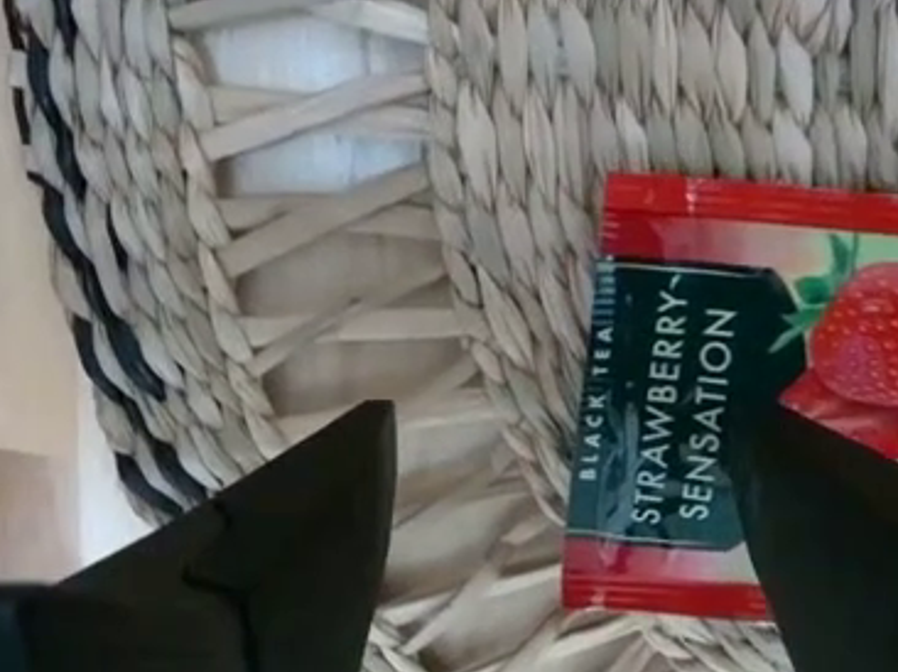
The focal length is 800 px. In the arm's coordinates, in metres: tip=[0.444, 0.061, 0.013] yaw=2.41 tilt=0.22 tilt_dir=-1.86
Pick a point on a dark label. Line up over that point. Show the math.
Dark label: pixel (683, 378)
Going straight down, the gripper lands at: (569, 424)
Gap right in the image ≈ 0.016 m
Gap up in the image ≈ 0.008 m
Image right, in the arm's axes = (cos(yaw), sin(yaw)) = (cos(2.41), sin(2.41)) = (-0.744, 0.668)
Image up, in the arm's axes = (-sin(yaw), cos(yaw)) = (-0.668, -0.744)
Move = gap right * image right + gap up * image up = 0.016 * (-0.744, 0.668) + 0.008 * (-0.668, -0.744) = (-0.017, 0.005) m
Goal = tip + move = (0.444, 0.061) + (-0.017, 0.005) = (0.427, 0.066) m
Distance to move = sqrt((-0.017)^2 + 0.005^2) = 0.018 m
Lined up already (within 0.02 m)? 0.018 < 0.02, so yes
